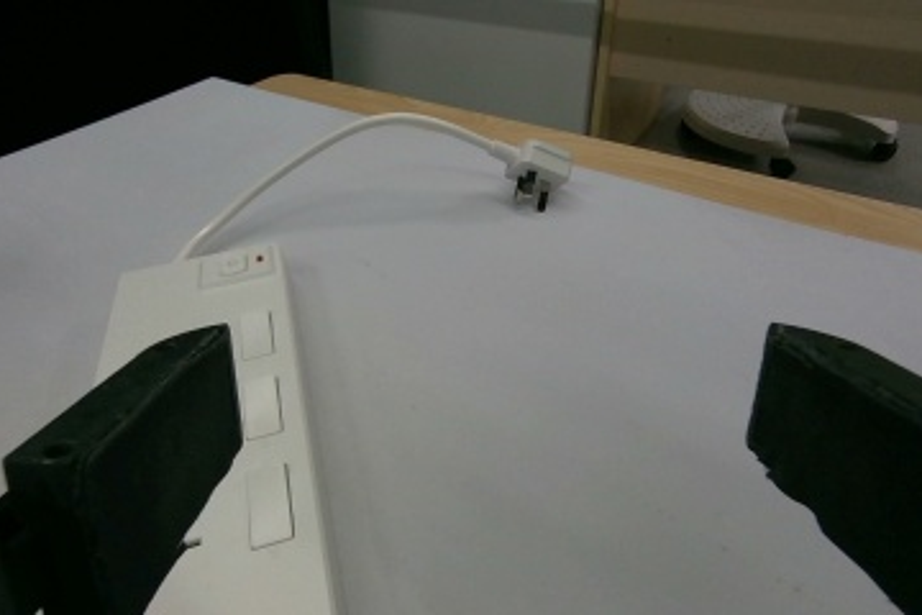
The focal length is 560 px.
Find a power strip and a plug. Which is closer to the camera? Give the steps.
Power strip: pixel (254, 567), depth ≈ 17.0 cm
Plug: pixel (541, 165), depth ≈ 34.7 cm
Depths: 17.0 < 34.7
Closer: power strip
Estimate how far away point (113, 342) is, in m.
0.252
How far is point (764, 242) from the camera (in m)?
0.325
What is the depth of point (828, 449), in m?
0.078
